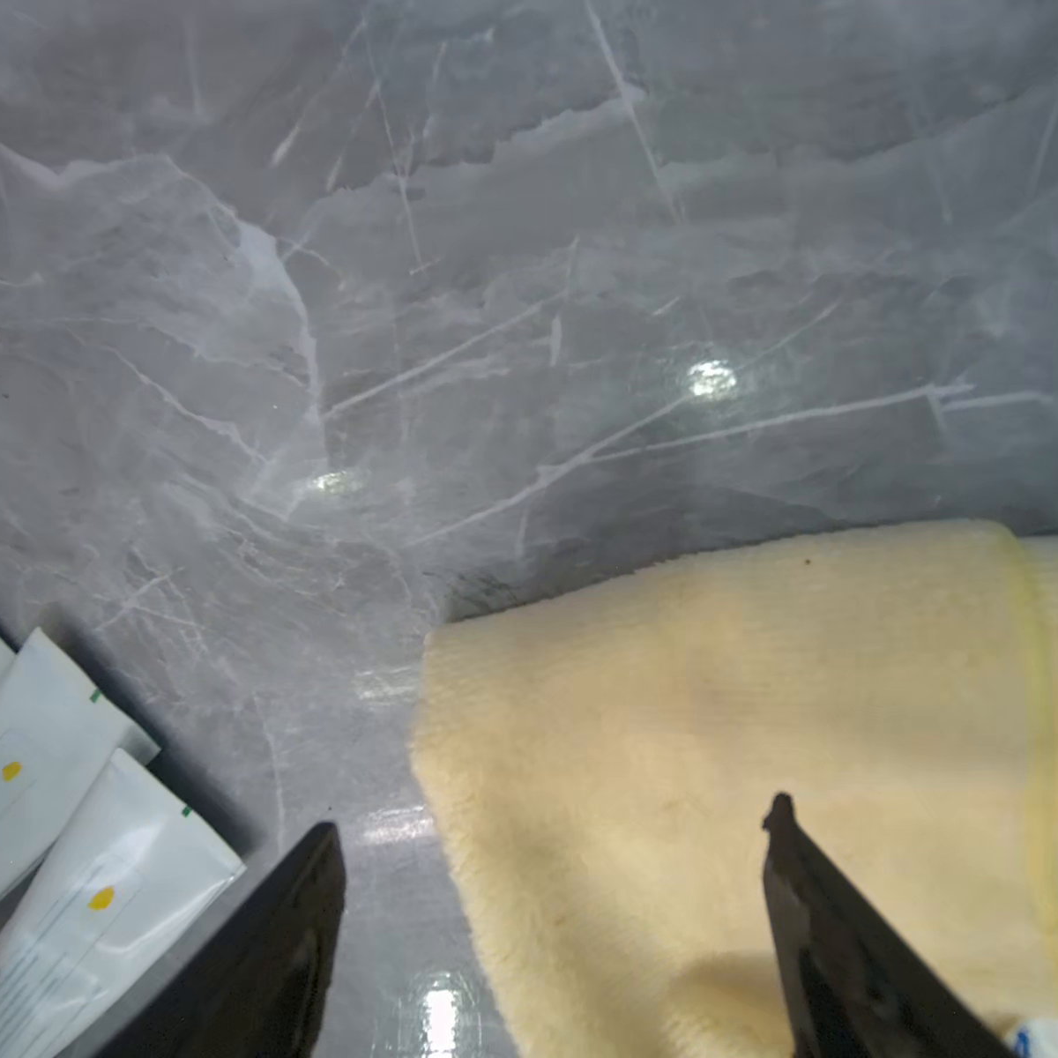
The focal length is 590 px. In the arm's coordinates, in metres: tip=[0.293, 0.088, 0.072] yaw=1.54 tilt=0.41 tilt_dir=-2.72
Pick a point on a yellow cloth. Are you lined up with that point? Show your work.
Yellow cloth: pixel (825, 686)
Where the gripper would land: (592, 747)
Error right in the image ≈ 0.048 m
Error up in the image ≈ 0.016 m
Image right, in the arm's axes = (cos(yaw), sin(yaw)) = (cos(1.54), sin(1.54)) = (0.031, 1.000)
Image up, in the arm's axes = (-sin(yaw), cos(yaw)) = (-1.000, 0.031)
Move = error right × image right + error up × image up = 0.048 × (0.031, 1.000) + 0.016 × (-1.000, 0.031) = (-0.015, 0.048) m
New position = tip + move = (0.293, 0.088) + (-0.015, 0.048) = (0.278, 0.136) m
Distance to move = √((-0.015)² + 0.048²) = 0.050 m
Lined up (within 0.02 m)? 0.050 ≥ 0.02, so no
